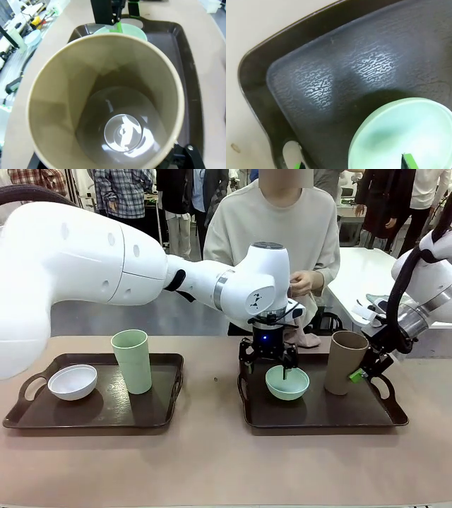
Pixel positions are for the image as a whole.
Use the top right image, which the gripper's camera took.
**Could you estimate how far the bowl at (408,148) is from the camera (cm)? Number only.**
14.9

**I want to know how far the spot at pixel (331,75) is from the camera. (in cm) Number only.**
16.6

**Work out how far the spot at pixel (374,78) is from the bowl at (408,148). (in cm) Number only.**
7.5

